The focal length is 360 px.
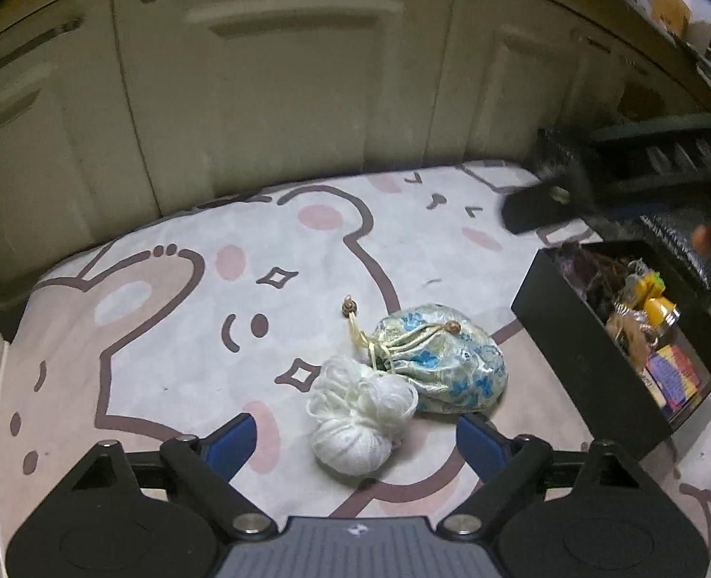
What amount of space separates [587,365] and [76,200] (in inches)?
20.20

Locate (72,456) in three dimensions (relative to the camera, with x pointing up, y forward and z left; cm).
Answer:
(-11.6, 18.3, 21.5)

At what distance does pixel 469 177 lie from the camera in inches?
17.99

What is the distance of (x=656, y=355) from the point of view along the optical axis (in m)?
0.247

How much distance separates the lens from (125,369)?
23.8cm

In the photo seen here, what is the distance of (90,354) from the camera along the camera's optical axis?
24.5 cm

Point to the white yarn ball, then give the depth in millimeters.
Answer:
[358,425], 186 millimeters

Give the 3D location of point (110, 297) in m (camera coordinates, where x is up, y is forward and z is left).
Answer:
(-0.001, 0.287, 0.236)

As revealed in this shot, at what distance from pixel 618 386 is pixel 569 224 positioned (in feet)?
0.974

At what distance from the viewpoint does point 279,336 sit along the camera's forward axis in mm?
266

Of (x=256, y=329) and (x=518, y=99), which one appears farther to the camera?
(x=518, y=99)

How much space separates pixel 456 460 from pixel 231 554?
0.192 m

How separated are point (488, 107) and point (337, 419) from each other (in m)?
0.459

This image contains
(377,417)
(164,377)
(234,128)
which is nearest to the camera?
(377,417)

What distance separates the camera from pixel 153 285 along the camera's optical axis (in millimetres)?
299

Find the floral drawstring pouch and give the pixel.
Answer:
(447,365)

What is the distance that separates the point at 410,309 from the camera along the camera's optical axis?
0.268 m

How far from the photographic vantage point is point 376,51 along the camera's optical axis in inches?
13.07

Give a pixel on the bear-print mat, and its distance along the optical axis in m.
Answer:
[176,331], 0.265 m

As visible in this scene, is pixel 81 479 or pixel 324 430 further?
pixel 324 430

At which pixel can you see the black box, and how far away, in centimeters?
(593, 365), 21.4 centimeters
